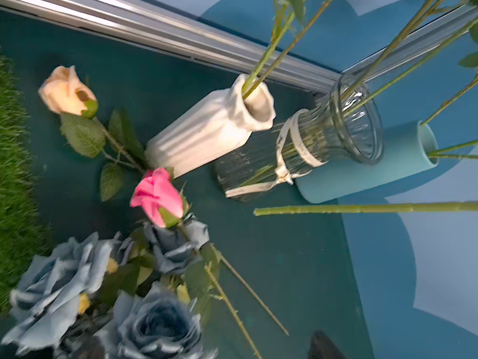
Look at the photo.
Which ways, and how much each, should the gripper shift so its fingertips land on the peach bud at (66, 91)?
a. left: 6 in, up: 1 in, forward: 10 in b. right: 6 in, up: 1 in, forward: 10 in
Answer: a. left: 6 in, up: 1 in, forward: 10 in
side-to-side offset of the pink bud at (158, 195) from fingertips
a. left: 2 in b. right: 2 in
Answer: a. left: 2 in
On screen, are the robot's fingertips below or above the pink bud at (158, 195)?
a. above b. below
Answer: b. below
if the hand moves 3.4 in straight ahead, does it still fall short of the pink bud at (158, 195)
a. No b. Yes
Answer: b. Yes
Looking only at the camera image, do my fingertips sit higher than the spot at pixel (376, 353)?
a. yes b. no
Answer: a. yes
